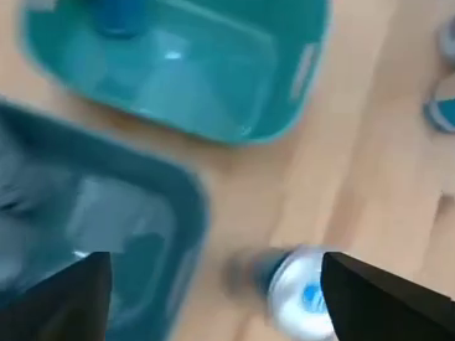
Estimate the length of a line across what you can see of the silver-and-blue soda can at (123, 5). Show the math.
Actual size ≈ 4.7 cm
Edges: (88, 5), (146, 5)
Size in the image = 146 - 88 = 58 px
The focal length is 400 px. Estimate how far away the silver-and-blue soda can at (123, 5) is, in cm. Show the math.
Depth = focal length · actual size / size in the image = 400 · 4.7 / 58 = 32.4 cm
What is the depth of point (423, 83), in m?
0.379
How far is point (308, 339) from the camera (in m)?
0.210
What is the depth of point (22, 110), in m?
0.262
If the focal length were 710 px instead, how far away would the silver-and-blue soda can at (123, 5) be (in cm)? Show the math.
Depth = focal length · actual size / size in the image = 710 · 4.7 / 58 = 57.5 cm
